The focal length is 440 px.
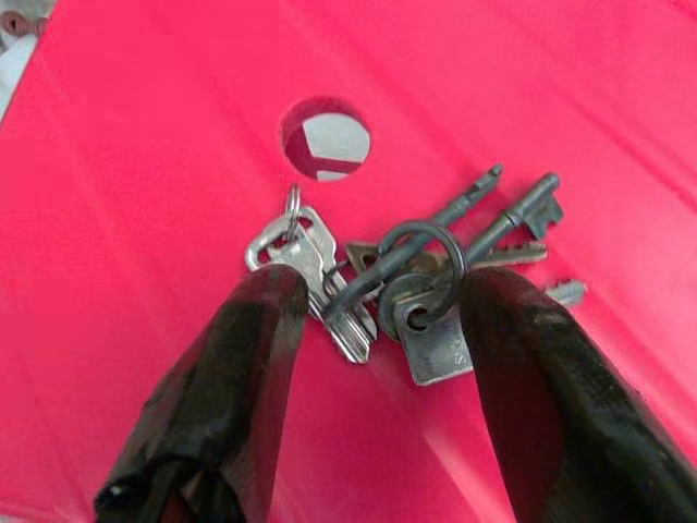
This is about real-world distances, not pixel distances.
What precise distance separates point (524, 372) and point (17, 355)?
0.451 feet

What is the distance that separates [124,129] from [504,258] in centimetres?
13.0

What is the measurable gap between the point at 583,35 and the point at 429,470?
0.439 feet

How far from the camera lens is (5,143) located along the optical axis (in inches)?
6.09

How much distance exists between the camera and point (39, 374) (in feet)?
0.409

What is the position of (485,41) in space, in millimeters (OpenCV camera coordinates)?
(43, -68, 138)

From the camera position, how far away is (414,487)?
10.5 cm

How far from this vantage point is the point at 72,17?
0.558ft

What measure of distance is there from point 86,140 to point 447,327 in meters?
0.135

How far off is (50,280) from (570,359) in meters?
0.142

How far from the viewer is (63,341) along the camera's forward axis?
0.127m

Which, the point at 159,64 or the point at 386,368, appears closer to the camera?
the point at 386,368

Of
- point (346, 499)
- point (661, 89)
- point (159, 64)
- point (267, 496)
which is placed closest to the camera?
point (267, 496)

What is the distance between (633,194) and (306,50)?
11.0 centimetres

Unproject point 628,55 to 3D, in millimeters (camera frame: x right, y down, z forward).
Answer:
(84, -61, 130)

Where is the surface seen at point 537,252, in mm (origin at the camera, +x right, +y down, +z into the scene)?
(49, -2, 113)

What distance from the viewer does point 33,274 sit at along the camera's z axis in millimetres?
136

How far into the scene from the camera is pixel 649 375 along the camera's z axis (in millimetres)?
107

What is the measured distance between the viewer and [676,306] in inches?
4.33

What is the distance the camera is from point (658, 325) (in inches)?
4.31

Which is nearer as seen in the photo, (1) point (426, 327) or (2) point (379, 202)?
(1) point (426, 327)

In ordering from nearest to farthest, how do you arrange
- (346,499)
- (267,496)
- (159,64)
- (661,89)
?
(267,496), (346,499), (661,89), (159,64)
